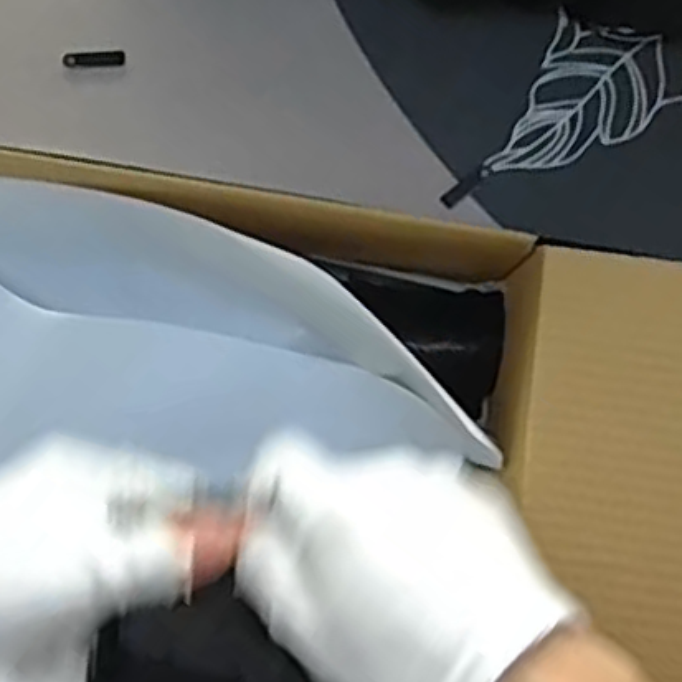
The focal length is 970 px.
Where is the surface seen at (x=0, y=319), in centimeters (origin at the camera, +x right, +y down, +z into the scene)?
(-15.4, -1.0, 44.1)

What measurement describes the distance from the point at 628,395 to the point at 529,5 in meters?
0.176

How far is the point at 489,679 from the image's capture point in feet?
0.889

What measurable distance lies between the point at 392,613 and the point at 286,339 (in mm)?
185

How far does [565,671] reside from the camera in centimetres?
27.7

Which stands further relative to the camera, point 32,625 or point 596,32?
point 596,32

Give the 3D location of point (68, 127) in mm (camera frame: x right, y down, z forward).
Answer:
(-118, -92, 413)

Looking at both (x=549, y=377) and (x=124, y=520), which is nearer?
(x=124, y=520)

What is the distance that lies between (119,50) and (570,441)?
0.831 feet

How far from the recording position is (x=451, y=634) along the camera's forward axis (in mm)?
277

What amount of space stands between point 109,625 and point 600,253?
240mm

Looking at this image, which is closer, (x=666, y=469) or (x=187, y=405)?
(x=666, y=469)

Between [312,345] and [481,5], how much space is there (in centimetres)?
17.2

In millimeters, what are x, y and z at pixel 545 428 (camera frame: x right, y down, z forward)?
(84, 35, 398)

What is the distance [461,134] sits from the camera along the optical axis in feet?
1.361

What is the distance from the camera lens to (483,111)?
41.6cm

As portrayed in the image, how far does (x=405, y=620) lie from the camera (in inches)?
11.08

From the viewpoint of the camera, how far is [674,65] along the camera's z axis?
42.1cm

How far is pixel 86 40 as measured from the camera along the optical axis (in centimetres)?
41.2

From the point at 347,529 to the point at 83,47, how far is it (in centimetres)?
24.1

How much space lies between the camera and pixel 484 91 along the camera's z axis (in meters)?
0.417

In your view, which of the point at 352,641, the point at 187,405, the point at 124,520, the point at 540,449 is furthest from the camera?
the point at 187,405

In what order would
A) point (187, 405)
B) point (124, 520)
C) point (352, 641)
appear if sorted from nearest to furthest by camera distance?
point (352, 641)
point (124, 520)
point (187, 405)
